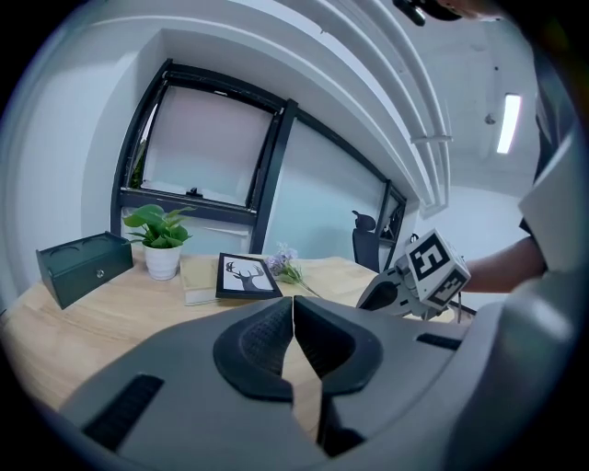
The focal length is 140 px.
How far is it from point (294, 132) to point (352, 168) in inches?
30.14

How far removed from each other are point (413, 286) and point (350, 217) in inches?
57.68

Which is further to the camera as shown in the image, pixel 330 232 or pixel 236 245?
pixel 330 232

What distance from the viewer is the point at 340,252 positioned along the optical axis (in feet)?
5.120

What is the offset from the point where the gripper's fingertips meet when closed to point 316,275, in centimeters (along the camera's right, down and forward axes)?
(8.8, 13.3, 47.4)

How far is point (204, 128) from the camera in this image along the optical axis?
2.223ft

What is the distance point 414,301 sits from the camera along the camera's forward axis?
158mm

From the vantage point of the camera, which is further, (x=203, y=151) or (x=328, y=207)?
(x=328, y=207)

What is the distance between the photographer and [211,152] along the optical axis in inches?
29.77

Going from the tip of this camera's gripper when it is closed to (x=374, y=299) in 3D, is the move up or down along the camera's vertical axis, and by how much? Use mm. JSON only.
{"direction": "down", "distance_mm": 74}

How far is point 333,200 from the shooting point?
1330 millimetres

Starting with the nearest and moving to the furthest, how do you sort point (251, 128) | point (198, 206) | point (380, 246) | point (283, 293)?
point (283, 293)
point (198, 206)
point (251, 128)
point (380, 246)

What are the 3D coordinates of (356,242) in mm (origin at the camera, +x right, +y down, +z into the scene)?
(491, 76, 1032)

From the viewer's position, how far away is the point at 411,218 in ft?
7.184

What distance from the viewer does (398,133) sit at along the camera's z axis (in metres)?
1.007

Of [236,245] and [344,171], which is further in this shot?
[344,171]

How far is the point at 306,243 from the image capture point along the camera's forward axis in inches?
49.99

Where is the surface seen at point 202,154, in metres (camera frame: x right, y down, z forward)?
(-0.591, -0.512, 0.735)

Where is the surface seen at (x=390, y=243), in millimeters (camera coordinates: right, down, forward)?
(1876, 206, 2376)

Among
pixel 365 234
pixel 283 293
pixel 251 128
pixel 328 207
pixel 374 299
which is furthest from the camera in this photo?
pixel 328 207

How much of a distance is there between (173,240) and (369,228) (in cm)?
137.7

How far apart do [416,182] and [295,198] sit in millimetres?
2194

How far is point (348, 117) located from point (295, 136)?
443 millimetres

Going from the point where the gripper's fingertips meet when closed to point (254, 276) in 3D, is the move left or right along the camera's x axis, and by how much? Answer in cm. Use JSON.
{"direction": "left", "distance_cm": 11.6}

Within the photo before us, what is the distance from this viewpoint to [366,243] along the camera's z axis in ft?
3.698

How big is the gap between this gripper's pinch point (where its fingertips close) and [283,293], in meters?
0.320

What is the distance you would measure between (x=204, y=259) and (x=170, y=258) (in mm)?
112
